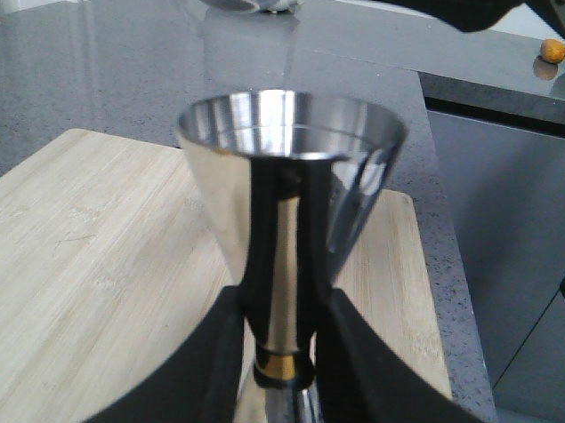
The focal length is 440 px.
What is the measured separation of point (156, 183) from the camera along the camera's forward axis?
0.31m

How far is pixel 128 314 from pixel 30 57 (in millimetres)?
447

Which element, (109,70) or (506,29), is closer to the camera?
(109,70)

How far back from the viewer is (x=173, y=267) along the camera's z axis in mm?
242

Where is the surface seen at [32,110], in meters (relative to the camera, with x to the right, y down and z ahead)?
(-0.232, -0.094, 0.409)

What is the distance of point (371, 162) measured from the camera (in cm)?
8.0

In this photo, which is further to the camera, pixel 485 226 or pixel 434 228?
pixel 485 226

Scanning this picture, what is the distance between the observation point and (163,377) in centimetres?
7.4

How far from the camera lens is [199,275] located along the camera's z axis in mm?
240

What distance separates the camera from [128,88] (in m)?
0.48

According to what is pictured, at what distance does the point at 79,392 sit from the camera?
17.9 cm

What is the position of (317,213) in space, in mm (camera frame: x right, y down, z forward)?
(6, 0, 81)

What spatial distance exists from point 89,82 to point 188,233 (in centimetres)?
30.9

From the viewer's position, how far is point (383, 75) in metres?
0.67

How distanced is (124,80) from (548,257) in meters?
0.81

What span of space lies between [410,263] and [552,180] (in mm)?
633

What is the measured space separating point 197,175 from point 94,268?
0.568ft

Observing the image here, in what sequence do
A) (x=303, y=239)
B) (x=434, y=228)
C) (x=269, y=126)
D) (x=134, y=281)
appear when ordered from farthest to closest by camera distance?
1. (x=434, y=228)
2. (x=134, y=281)
3. (x=269, y=126)
4. (x=303, y=239)

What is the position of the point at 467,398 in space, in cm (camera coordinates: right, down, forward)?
(9.2, 9.2, 22.3)

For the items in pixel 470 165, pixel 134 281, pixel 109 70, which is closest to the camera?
pixel 134 281

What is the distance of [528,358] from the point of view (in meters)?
0.99

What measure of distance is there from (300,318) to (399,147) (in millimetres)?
44
